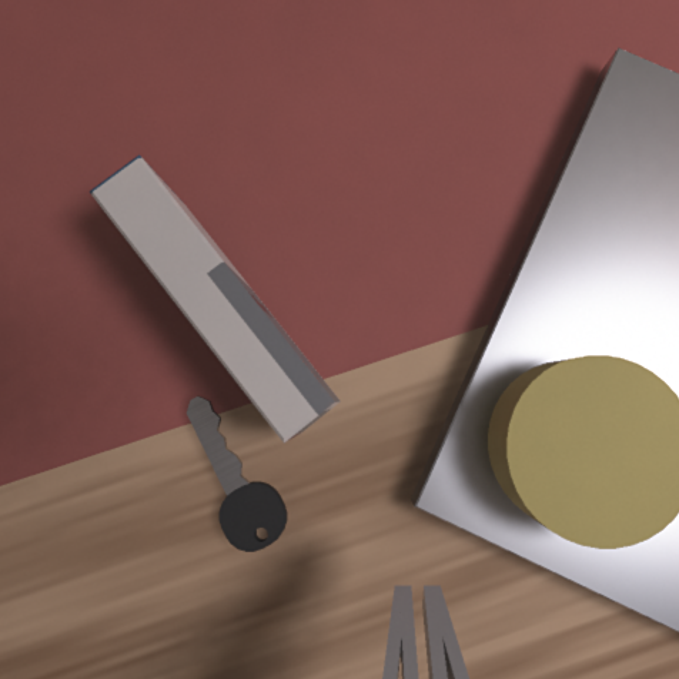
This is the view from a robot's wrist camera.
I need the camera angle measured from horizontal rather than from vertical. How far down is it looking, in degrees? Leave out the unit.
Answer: 83
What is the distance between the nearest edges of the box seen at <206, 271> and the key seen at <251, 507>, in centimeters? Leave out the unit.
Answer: 1.5
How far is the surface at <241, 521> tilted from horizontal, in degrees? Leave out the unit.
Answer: 0
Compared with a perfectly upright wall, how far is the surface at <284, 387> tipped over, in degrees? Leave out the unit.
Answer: 90
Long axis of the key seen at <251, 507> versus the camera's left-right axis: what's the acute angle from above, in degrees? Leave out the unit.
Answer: 62
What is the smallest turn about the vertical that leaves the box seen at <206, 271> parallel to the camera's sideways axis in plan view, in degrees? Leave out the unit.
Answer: 52
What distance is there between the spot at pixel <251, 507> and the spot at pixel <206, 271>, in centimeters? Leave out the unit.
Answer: 7.1
